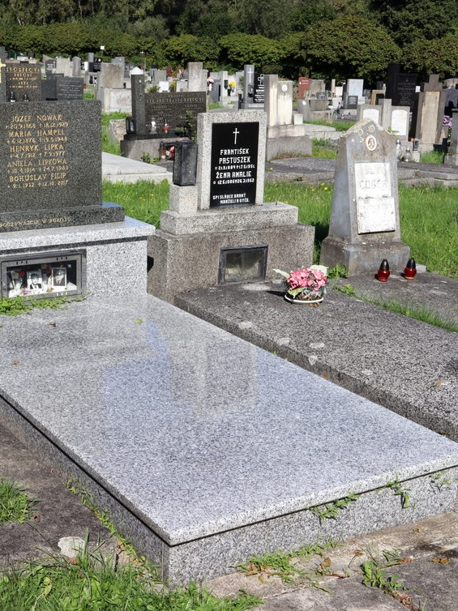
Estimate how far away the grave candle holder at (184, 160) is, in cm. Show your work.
Opposite edges: (186, 140), (184, 185)
Actual span ≈ 38.7 cm
Span in pixels = √((186 − 184)² + (185 − 140)²) = 45 px
Focal length ≈ 840 px
Depth = focal length × actual span ÷ span in pixels = 840 × 38.7 ÷ 45 = 722.4 cm
